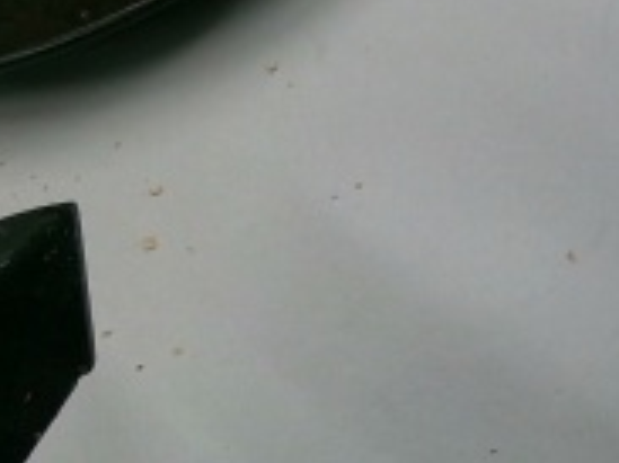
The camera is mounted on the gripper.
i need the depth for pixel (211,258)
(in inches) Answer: About 5.9 inches.
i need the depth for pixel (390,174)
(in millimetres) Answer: About 149 millimetres.
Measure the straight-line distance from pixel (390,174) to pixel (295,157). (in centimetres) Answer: About 2.2 centimetres.
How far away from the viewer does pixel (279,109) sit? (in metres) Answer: About 0.166 metres.
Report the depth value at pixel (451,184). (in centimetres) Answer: About 14.3 centimetres.
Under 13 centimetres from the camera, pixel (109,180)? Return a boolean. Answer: False
